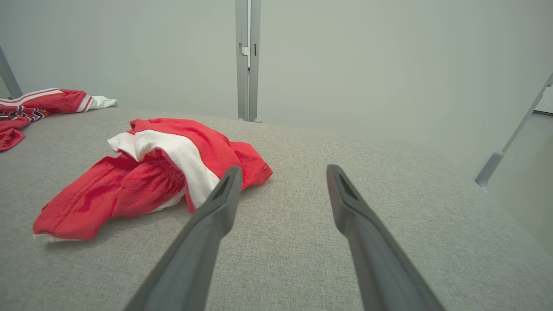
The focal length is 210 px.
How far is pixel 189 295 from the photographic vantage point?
0.056 m

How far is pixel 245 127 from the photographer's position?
46.0cm

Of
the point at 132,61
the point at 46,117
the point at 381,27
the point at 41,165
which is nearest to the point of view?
the point at 41,165

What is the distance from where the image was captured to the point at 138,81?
2.601 ft

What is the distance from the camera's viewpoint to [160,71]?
30.17 inches

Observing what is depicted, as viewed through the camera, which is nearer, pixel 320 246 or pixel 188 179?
pixel 188 179

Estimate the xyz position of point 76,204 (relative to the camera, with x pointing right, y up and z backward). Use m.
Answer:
(-0.194, -0.048, -0.201)

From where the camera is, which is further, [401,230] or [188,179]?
[401,230]

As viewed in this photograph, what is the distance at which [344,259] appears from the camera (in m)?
0.215

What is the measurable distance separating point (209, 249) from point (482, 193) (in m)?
0.456

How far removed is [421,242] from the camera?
0.787 ft

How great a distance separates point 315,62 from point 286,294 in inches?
26.83

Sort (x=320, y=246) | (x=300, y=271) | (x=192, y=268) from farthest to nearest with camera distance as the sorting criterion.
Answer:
1. (x=320, y=246)
2. (x=300, y=271)
3. (x=192, y=268)

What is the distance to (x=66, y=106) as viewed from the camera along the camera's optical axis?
43.7cm

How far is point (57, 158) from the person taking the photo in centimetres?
30.4

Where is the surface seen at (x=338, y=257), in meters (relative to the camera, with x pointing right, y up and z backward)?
(0.064, -0.105, -0.216)

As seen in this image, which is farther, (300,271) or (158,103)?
(158,103)

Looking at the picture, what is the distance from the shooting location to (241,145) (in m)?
0.290

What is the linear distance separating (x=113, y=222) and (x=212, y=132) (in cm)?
14.3

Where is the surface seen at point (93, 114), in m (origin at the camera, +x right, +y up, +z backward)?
(-0.399, 0.089, -0.454)

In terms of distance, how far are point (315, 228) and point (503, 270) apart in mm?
213

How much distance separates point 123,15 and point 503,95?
1299mm

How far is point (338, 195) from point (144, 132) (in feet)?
0.723
